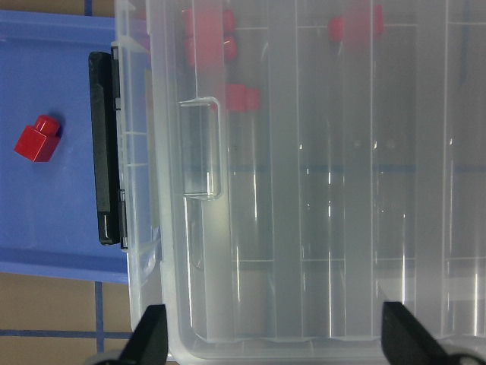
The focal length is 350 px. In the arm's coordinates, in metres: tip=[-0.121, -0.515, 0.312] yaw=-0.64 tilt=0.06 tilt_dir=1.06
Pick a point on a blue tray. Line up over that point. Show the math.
Blue tray: pixel (48, 203)
Where the gripper would land: (258, 213)
Gap right in the image ≈ -0.286 m
Gap up in the image ≈ 0.019 m
Image right, in the arm's axes = (cos(yaw), sin(yaw)) = (cos(-0.64), sin(-0.64)) = (0.802, -0.597)
Image up, in the arm's axes = (-sin(yaw), cos(yaw)) = (0.597, 0.802)
Move = gap right × image right + gap up × image up = -0.286 × (0.802, -0.597) + 0.019 × (0.597, 0.802) = (-0.218, 0.186) m
Target = tip + move = (-0.121, -0.515) + (-0.218, 0.186) = (-0.339, -0.329) m
Length of the move = √((-0.218)² + 0.186²) = 0.287 m
Lined up before the move (within 0.02 m)? 0.287 ≥ 0.02, so no
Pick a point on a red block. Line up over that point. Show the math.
Red block: pixel (38, 142)
Where the gripper would land: (258, 213)
Gap right in the image ≈ -0.276 m
Gap up in the image ≈ 0.100 m
Image right, in the arm's axes = (cos(yaw), sin(yaw)) = (cos(-0.64), sin(-0.64)) = (0.802, -0.597)
Image up, in the arm's axes = (-sin(yaw), cos(yaw)) = (0.597, 0.802)
Move = gap right × image right + gap up × image up = -0.276 × (0.802, -0.597) + 0.100 × (0.597, 0.802) = (-0.162, 0.245) m
Target = tip + move = (-0.121, -0.515) + (-0.162, 0.245) = (-0.283, -0.270) m
Length of the move = √((-0.162)² + 0.245²) = 0.294 m
Lined up before the move (within 0.02 m)? 0.294 ≥ 0.02, so no
